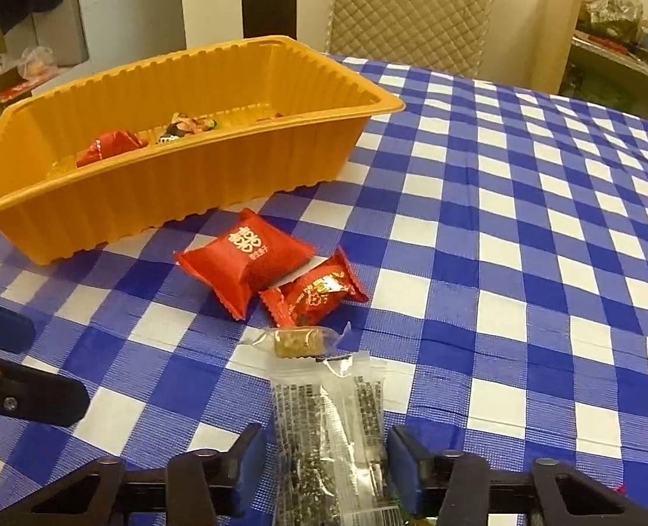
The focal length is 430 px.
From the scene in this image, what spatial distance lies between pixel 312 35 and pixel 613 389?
1.375 meters

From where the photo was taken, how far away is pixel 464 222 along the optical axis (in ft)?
0.892

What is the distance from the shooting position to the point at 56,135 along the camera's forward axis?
330mm

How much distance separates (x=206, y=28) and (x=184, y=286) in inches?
14.22

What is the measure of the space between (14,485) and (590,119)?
2.122 ft

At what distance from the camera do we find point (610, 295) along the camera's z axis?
230 millimetres

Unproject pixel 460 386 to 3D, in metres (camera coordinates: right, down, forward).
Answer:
(0.062, 0.054, 0.183)

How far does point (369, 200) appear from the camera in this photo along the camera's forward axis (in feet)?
0.936

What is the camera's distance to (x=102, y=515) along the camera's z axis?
2.32 inches

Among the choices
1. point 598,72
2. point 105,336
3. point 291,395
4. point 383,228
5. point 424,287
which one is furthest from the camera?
point 598,72

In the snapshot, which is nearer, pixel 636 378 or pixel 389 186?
pixel 636 378

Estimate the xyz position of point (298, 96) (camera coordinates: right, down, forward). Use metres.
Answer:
(-0.021, -0.142, 0.352)

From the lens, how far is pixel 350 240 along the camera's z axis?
25.3 centimetres

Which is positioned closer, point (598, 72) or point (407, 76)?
point (407, 76)

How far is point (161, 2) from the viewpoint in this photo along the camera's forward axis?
218.7cm

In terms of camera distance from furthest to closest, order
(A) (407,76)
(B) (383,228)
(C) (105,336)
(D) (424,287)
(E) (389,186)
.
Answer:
(A) (407,76)
(E) (389,186)
(B) (383,228)
(D) (424,287)
(C) (105,336)

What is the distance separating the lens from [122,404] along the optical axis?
172 millimetres

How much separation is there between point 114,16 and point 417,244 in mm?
2432

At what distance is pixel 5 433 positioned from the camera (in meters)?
0.155

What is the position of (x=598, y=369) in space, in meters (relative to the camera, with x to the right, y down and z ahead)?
(0.143, 0.050, 0.189)

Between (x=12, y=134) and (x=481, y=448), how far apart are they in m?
0.385

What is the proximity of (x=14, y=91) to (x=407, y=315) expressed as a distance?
2300 mm

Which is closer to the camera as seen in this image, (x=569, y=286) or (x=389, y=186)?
(x=569, y=286)
